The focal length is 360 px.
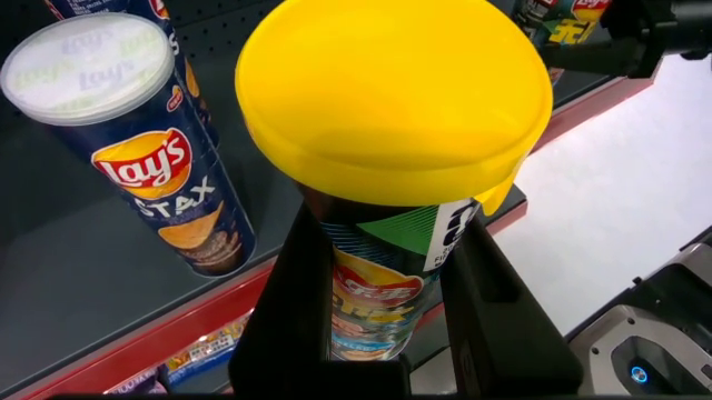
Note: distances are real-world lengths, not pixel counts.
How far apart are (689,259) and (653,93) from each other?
6.111 ft

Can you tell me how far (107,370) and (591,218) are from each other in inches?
65.67

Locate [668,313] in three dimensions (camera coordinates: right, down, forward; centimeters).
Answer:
(36.6, 12.3, 42.4)

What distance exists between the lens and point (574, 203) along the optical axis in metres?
1.500

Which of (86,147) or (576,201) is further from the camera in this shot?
(576,201)

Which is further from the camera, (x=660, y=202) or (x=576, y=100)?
(x=660, y=202)

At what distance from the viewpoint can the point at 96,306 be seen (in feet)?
1.016

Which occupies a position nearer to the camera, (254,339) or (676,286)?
(254,339)

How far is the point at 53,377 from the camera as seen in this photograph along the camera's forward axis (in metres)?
0.283

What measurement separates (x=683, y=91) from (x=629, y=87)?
6.319 feet

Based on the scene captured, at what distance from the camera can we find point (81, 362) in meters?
0.288

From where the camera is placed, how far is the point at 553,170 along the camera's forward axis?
1.548m

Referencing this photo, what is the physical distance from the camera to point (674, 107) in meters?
1.801

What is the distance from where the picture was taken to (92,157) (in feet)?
0.561

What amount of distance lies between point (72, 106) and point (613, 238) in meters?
1.762

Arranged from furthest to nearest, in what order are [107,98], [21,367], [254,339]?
[21,367] > [107,98] > [254,339]

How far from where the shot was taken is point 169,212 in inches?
8.72

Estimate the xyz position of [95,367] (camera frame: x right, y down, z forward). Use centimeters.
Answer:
(-20.6, 12.7, 29.0)

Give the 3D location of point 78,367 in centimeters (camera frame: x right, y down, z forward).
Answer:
(-21.7, 12.5, 28.6)

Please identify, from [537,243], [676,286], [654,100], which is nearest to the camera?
[676,286]

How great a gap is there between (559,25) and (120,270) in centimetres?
44.6

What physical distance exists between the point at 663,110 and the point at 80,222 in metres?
2.341

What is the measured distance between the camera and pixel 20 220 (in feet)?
1.150
